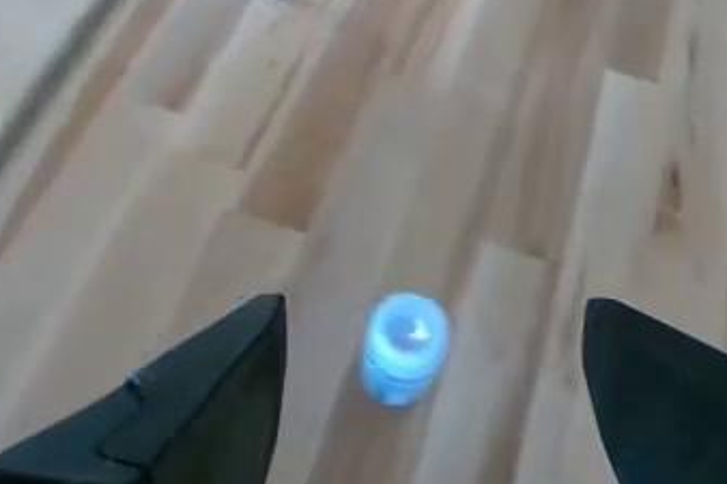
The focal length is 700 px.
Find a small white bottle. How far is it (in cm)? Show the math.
Position in the image: (407, 330)
Endpoints: (364, 342), (444, 359)
Size in the image = √((444 - 364)² + (359 - 342)²) = 82 px
True size ≈ 3.3 cm
Distance = focal length × true size / size in the image = 700 × 3.3 / 82 = 28.2 cm
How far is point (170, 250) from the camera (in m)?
0.349
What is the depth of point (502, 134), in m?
0.403
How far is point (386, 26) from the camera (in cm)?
43.3
